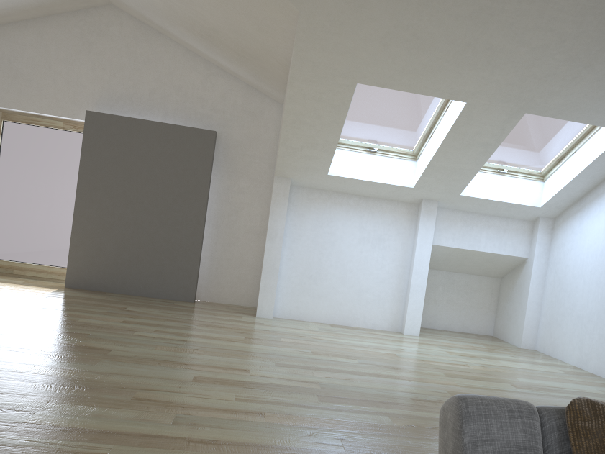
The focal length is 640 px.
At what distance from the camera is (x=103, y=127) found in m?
8.37

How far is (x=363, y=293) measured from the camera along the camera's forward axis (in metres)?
8.02

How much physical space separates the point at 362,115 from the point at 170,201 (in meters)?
2.84

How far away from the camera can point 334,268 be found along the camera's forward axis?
800 cm

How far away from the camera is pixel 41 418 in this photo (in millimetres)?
3062

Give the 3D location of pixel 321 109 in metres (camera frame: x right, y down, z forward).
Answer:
(0.20, -1.15, 6.37)

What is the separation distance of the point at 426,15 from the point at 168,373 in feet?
10.8

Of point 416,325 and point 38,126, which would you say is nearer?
point 416,325

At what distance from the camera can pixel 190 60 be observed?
8763 millimetres

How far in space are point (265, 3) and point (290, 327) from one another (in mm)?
3495

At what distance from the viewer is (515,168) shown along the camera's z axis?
25.3 feet

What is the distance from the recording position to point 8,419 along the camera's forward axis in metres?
2.99

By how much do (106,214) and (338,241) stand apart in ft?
9.71

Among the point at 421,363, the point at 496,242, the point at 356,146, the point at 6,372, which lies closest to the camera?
the point at 6,372

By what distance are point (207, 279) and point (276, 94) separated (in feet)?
8.57

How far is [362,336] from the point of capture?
7.23m

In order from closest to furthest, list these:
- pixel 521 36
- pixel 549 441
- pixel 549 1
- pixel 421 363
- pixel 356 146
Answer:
pixel 549 441, pixel 549 1, pixel 521 36, pixel 421 363, pixel 356 146

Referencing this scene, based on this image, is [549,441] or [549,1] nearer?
[549,441]

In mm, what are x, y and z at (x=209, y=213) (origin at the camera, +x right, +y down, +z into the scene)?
(-1239, -176, 8747)

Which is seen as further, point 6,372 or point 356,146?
point 356,146

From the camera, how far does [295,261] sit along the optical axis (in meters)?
7.97

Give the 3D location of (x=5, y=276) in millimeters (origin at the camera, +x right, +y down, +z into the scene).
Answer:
(-3862, 661, 8654)

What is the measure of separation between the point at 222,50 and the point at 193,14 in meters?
0.83
